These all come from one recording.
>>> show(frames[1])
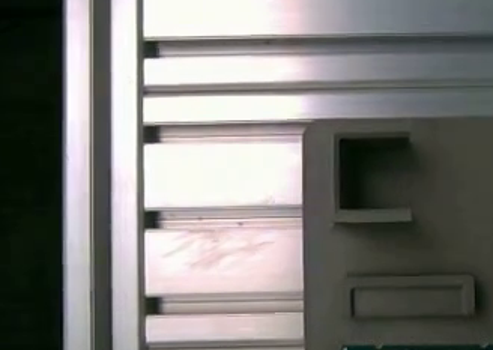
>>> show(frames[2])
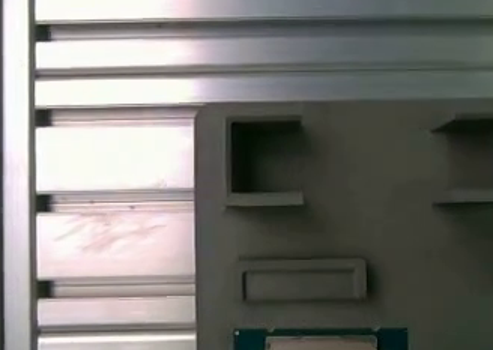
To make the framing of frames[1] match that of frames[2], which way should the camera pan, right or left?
right

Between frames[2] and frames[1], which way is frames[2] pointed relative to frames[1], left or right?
right

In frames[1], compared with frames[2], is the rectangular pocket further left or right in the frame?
right

